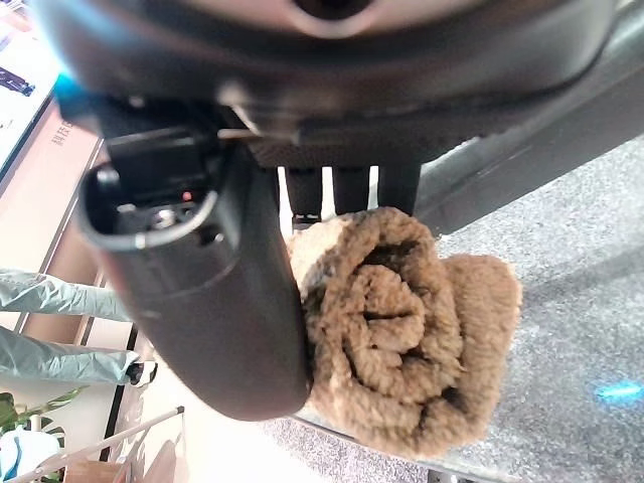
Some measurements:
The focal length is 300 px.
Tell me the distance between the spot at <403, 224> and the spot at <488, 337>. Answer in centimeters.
approx. 3.4 centimeters
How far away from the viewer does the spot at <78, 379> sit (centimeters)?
approx. 131.8 centimeters
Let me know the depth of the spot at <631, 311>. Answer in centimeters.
approx. 37.0 centimeters
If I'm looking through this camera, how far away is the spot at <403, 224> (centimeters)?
approx. 7.5 centimeters
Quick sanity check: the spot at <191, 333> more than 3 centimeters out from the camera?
yes
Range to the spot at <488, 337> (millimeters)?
approx. 74 millimeters
